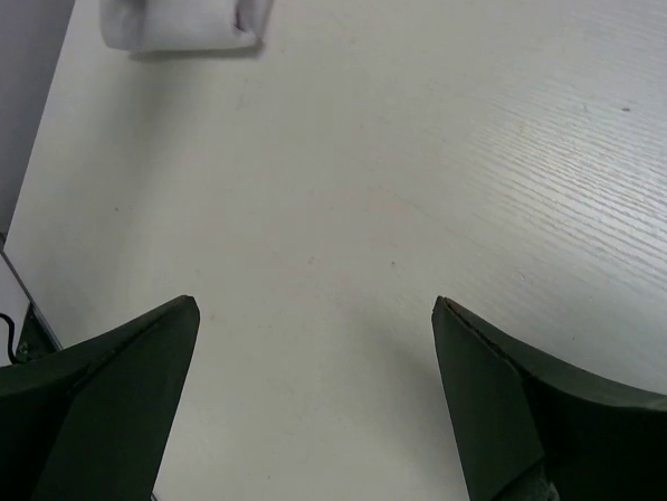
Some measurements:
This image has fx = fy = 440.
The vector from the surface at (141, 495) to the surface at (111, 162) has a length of 48.7 cm.
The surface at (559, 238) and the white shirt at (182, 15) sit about 35.4 cm from each other.
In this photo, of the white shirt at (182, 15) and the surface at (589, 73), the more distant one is the white shirt at (182, 15).
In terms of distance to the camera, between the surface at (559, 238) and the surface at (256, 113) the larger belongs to the surface at (256, 113).
